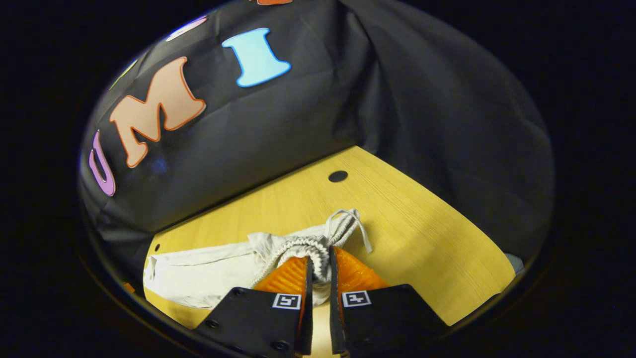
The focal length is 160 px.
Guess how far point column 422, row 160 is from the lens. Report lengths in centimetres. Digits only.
50.5

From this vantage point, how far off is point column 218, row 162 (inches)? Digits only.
15.5

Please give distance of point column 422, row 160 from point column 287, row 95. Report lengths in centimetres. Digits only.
52.4

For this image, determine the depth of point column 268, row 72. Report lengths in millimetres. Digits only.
312

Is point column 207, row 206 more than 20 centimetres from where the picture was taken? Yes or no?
Yes.

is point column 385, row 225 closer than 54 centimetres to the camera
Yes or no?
Yes.

